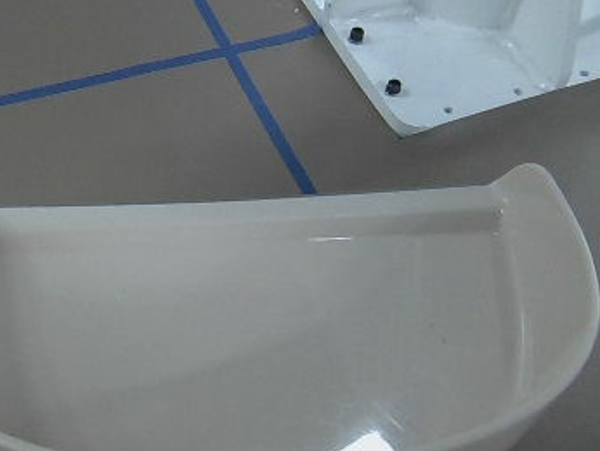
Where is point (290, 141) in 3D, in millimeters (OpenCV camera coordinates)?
(-7, -60, 587)

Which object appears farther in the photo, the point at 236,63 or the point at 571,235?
the point at 236,63

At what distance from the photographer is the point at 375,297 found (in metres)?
0.295

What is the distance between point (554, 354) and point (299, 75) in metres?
0.411

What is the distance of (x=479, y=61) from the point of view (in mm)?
646

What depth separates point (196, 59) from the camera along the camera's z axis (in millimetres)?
627

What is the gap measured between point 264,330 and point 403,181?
309 mm

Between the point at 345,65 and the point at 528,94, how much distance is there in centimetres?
13.6

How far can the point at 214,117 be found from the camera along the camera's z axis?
59.3cm

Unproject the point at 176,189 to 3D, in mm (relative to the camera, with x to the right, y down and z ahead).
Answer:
(-84, -24, 547)

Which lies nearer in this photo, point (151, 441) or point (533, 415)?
point (533, 415)

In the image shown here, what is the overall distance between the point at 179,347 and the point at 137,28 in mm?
423

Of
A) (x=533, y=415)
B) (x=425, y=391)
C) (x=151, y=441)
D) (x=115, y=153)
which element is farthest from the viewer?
(x=115, y=153)

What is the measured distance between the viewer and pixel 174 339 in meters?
0.279

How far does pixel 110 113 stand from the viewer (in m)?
0.583

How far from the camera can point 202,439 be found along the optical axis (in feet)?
0.848

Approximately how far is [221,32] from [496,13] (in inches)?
8.31

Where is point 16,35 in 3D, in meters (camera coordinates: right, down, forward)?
(-0.219, -0.147, 0.622)

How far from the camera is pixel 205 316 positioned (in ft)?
0.933

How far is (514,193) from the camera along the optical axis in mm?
307

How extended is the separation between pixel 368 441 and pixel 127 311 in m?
0.095

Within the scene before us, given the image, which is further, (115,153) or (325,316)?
(115,153)

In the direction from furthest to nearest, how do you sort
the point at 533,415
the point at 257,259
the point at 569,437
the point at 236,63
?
the point at 236,63, the point at 569,437, the point at 257,259, the point at 533,415
